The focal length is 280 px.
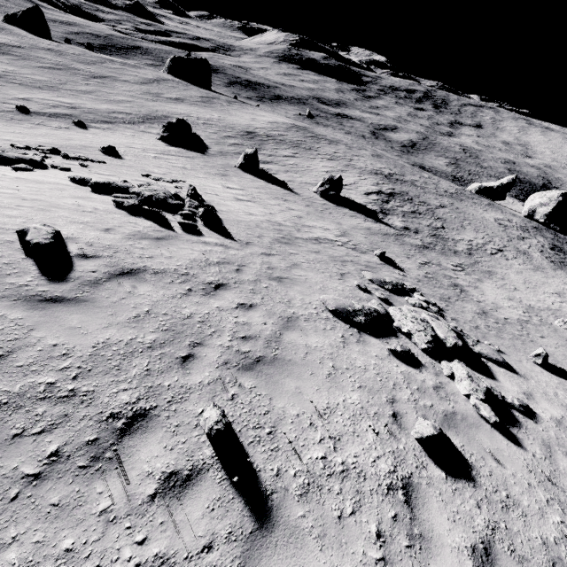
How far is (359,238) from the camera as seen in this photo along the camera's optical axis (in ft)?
63.8

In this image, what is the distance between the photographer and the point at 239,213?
51.9 feet

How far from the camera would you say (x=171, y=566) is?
289 centimetres

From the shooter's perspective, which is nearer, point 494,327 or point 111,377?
point 111,377

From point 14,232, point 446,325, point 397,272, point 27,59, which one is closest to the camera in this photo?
point 14,232

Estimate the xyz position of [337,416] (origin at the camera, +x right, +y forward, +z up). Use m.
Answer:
(0.98, 5.10, -2.40)

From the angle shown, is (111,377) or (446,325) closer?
(111,377)

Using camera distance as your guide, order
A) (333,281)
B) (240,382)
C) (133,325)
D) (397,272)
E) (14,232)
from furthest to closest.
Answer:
1. (397,272)
2. (333,281)
3. (14,232)
4. (133,325)
5. (240,382)

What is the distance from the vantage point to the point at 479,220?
35062 mm

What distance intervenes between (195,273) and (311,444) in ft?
17.5

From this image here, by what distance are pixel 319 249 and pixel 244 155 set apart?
18763 millimetres

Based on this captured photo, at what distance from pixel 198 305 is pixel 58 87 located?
187ft

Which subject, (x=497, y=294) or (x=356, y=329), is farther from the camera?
(x=497, y=294)

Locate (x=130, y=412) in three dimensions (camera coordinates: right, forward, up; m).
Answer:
(-2.19, 4.07, -1.85)

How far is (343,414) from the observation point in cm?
518

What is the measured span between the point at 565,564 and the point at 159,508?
18.6ft

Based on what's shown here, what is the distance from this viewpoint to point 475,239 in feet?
94.4

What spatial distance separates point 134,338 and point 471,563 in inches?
235

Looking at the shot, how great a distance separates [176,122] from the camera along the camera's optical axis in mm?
33125

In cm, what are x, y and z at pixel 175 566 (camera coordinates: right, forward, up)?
(-110, 290, -290)

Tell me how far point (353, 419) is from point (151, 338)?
400cm

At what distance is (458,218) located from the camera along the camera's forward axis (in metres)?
33.3

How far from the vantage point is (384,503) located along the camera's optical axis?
3.97 m
